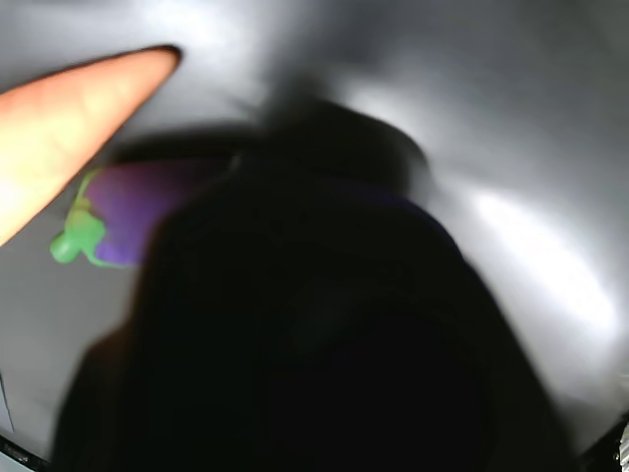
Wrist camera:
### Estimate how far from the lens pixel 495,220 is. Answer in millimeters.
roughly 143 millimeters

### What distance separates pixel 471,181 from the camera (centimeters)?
roughly 13.3 centimeters

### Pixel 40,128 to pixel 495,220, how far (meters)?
roughly 0.154 meters

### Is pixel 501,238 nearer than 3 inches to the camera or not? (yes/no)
no

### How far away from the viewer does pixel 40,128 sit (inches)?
roughly 3.8 inches

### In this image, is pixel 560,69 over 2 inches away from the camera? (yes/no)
yes

